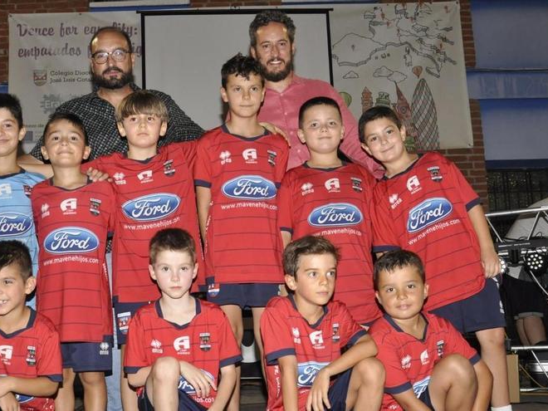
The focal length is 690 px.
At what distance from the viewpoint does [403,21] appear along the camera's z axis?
7391 millimetres

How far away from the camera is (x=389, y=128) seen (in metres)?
3.51

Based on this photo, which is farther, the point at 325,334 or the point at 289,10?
the point at 289,10

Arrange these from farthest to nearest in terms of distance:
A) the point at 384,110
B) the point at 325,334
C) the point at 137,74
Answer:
1. the point at 137,74
2. the point at 384,110
3. the point at 325,334

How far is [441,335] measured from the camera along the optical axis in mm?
3117

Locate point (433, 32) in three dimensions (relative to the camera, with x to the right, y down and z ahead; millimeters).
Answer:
(1704, -1851, 7379)

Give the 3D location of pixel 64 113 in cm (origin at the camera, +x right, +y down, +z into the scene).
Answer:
(-109, -48, 358)

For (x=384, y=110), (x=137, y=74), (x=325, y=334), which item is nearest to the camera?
(x=325, y=334)

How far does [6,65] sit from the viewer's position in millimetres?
7410

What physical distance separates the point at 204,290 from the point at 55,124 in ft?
3.64

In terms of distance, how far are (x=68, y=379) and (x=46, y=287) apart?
1.53ft

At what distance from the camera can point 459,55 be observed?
736 centimetres

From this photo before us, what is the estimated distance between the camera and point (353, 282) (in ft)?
10.8

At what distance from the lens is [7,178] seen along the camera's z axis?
3.38m

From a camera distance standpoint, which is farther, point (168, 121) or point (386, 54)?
point (386, 54)

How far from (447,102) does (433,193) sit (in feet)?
13.7

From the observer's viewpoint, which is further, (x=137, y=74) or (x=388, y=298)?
(x=137, y=74)

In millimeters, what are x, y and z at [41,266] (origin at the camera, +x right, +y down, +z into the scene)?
(-1095, 289, 3236)

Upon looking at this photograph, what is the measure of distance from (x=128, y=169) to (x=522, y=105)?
220 inches

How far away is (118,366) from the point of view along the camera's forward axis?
11.9 feet

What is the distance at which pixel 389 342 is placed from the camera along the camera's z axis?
304 cm

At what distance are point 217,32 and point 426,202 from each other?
454cm

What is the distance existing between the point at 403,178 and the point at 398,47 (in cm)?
421
